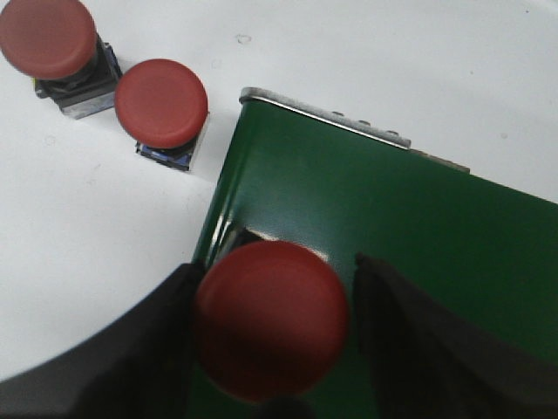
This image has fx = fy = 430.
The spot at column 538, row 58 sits 29.5cm from the camera.
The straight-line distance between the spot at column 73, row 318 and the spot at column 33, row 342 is 2.3cm.
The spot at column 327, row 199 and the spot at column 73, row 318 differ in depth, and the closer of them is the spot at column 327, row 199.
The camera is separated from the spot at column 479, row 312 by 19.9cm.
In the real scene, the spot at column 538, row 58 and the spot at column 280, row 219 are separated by 23.0cm, point to point.
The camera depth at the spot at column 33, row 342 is 23.2cm.
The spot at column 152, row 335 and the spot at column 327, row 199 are 12.2cm apart.
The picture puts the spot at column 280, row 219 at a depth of 19.0cm.
